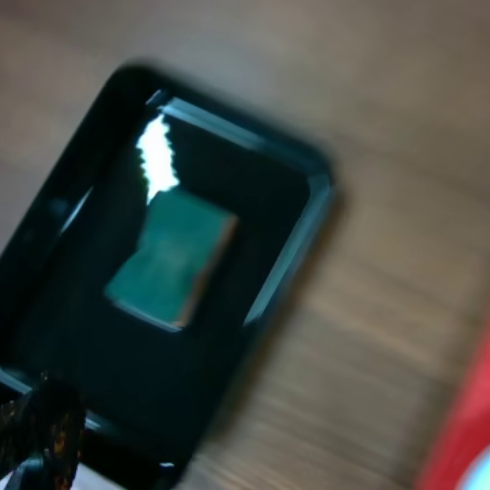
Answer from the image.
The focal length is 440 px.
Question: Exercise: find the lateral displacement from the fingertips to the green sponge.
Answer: 0.091 m left, more or less.

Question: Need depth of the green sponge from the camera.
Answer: The green sponge sits about 0.321 m away.

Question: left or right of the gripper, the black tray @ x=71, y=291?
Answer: Left.

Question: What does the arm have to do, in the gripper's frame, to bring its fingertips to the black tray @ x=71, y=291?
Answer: Go 0.180 m left, 0.112 m down and 0.222 m forward.

